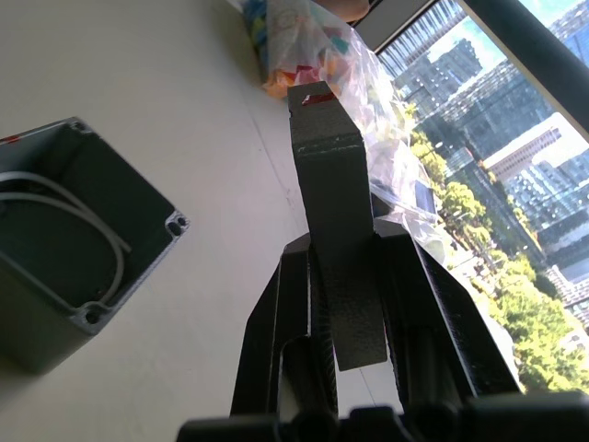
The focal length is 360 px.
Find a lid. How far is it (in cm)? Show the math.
Pixel: (337, 238)
Edges: (309, 229), (373, 219)
Size in pixels = √((373 - 309)² + (229 - 219)²) = 65 px
Actual size ≈ 1.5 cm
Depth = focal length × actual size / size in pixels = 360 × 1.5 / 65 = 8.3 cm
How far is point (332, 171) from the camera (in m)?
0.077
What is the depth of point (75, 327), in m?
0.108
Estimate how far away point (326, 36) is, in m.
0.483
